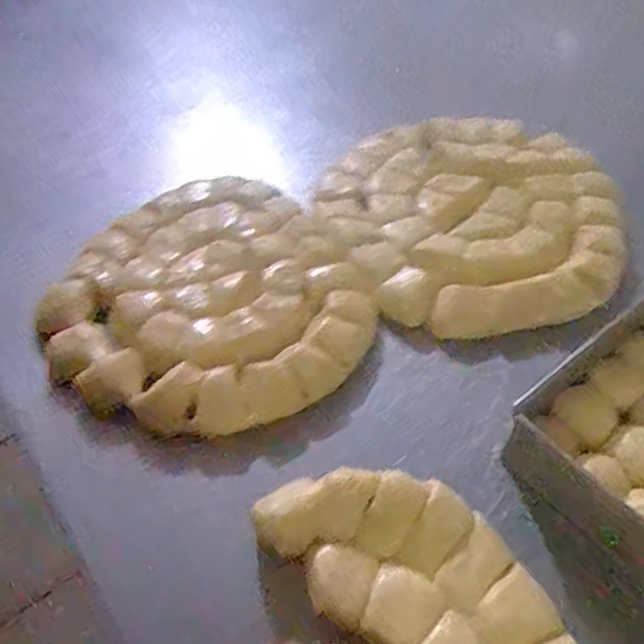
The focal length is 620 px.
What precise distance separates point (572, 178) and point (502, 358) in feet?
0.75

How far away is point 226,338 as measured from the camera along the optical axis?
50.0cm

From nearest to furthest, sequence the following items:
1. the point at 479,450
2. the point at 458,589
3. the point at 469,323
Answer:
the point at 458,589 < the point at 479,450 < the point at 469,323

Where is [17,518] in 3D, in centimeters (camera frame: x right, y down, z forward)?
(-21.3, 13.8, 43.3)

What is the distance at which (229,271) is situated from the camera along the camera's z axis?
55.8cm

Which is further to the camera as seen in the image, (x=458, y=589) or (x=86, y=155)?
(x=86, y=155)

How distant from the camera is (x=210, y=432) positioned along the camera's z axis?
18.54 inches

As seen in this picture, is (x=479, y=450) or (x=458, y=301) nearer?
(x=479, y=450)

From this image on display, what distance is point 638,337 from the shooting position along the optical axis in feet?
1.59

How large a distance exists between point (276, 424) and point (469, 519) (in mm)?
161

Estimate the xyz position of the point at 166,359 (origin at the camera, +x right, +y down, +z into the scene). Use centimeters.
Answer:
(-12.3, 3.0, 49.1)

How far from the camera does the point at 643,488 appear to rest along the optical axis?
1.360 ft

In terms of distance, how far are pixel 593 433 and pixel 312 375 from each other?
21.3cm

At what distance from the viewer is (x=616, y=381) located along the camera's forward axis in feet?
1.53

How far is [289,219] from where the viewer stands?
610mm

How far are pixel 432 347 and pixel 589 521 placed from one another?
0.18m

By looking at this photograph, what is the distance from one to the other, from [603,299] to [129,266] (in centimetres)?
42.3

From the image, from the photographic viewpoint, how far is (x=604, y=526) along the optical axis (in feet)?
1.32

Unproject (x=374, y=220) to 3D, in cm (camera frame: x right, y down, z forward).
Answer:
(5.1, -9.9, 60.5)

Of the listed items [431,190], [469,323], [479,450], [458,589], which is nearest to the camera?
[458,589]

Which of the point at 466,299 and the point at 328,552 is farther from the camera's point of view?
the point at 466,299

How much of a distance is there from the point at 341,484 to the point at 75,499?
0.20 metres

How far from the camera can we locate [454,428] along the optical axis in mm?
479
